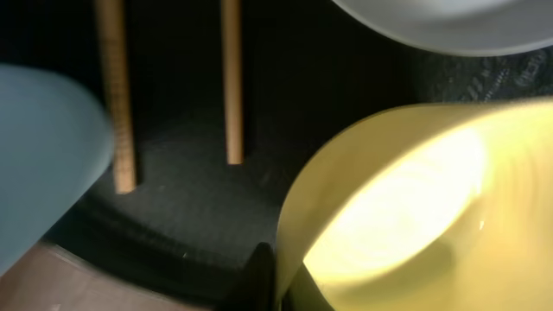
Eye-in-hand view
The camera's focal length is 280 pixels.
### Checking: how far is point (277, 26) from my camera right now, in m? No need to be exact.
~0.12 m

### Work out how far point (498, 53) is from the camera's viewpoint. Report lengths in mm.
~125 mm

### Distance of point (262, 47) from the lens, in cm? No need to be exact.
~12 cm

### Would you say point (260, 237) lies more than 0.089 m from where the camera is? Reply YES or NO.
YES

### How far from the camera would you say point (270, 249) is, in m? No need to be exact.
~0.09 m

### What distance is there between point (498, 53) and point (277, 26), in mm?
~100 mm

